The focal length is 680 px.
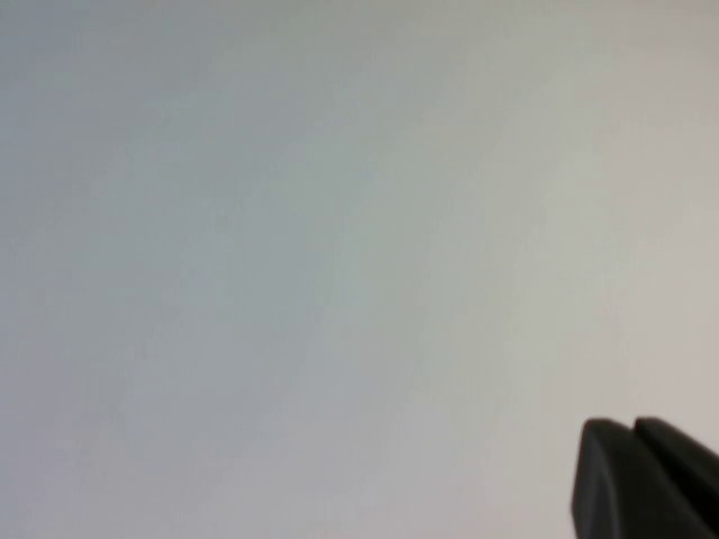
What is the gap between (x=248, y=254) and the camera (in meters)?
0.411

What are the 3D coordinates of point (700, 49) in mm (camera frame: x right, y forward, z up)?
(219, 439, 150)

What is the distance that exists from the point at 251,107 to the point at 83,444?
22.2cm

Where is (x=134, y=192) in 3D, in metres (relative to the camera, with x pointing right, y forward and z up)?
(-0.131, 0.401, 0.054)

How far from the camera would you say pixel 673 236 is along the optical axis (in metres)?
0.445

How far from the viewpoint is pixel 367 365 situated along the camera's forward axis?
42.2cm

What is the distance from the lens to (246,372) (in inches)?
16.26

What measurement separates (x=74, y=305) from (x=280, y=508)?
0.172m

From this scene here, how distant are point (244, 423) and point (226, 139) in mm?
171

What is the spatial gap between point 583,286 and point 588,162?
0.079 metres

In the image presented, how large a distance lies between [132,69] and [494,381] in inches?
11.36

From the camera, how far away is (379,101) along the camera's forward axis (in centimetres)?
41.7

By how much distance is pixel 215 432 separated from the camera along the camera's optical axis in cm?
41.2

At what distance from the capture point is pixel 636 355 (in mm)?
444

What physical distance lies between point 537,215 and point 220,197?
0.649 feet

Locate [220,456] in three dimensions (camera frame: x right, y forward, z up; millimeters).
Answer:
(-82, 413, -104)

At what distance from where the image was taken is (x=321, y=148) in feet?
1.358

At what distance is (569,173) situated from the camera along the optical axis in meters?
0.435
